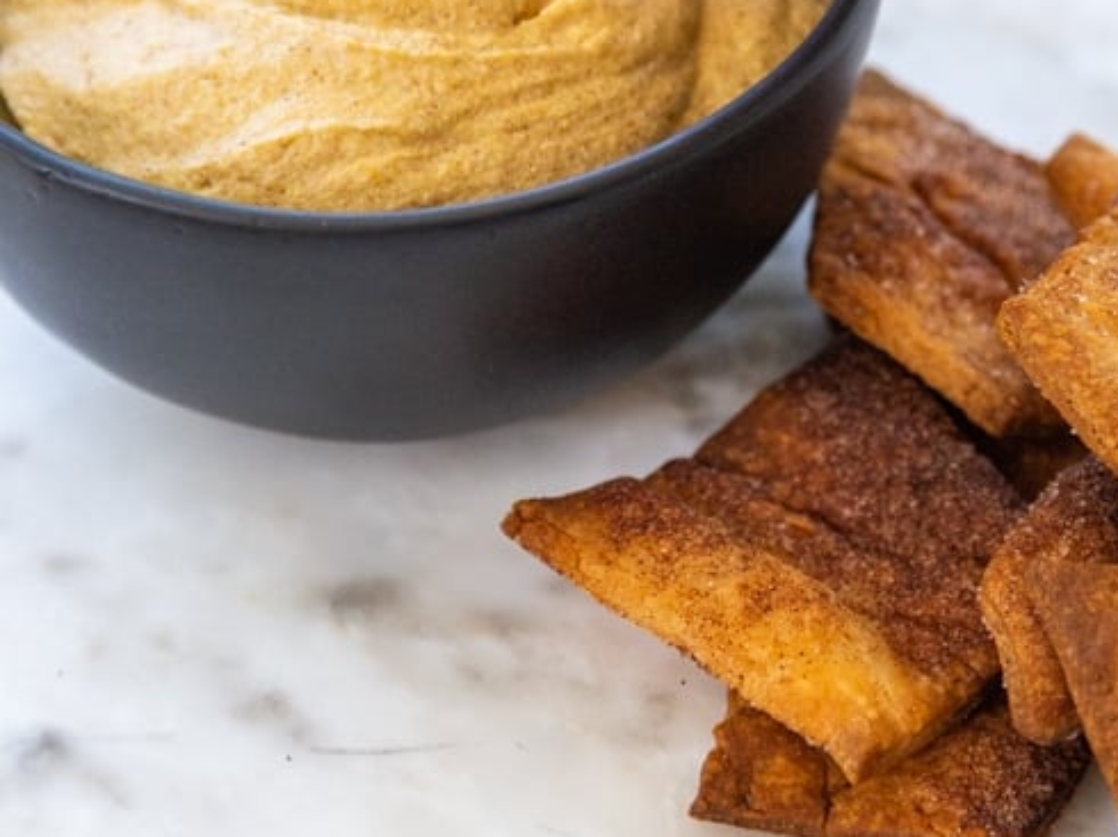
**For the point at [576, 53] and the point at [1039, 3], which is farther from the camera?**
the point at [1039, 3]

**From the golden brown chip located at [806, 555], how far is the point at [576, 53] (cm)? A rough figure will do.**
6 cm

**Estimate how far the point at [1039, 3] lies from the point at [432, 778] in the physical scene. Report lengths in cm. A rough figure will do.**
17 cm

